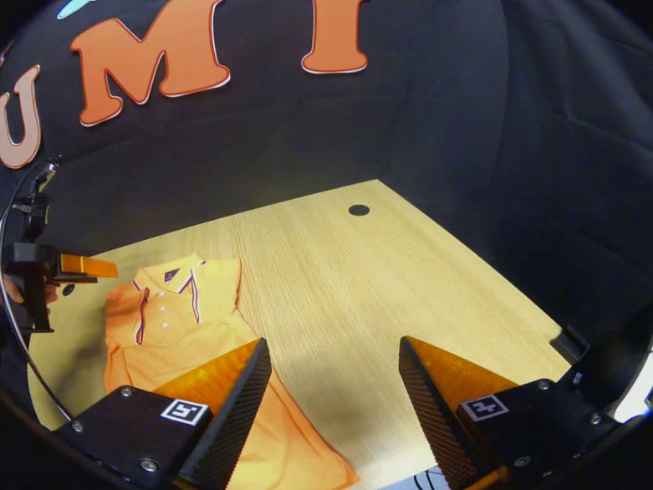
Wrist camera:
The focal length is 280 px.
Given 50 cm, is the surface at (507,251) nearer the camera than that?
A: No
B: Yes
A: No
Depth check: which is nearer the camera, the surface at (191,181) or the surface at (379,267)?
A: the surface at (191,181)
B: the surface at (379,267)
B: the surface at (379,267)
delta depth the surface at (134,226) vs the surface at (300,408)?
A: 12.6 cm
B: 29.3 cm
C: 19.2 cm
B: 29.3 cm
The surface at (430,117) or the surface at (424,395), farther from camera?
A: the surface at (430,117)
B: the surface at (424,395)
A: the surface at (430,117)
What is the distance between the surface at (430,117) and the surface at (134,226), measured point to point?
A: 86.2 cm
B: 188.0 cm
A: 86.2 cm
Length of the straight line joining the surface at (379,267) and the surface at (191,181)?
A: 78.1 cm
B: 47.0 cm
B: 47.0 cm
